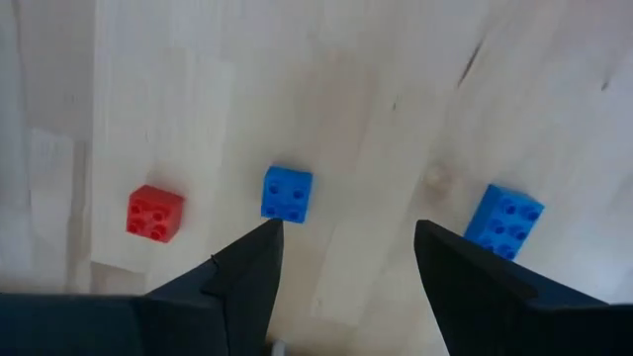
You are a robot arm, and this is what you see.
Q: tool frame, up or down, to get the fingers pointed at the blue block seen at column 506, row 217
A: down
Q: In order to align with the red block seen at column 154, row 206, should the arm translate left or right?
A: left
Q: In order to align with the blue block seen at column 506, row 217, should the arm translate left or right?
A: right
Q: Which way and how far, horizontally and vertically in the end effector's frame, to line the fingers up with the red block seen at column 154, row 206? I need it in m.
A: 0.127 m left and 0.039 m down
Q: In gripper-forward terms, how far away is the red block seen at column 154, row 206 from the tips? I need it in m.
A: approximately 0.110 m
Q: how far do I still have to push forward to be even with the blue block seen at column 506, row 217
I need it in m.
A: approximately 0.105 m
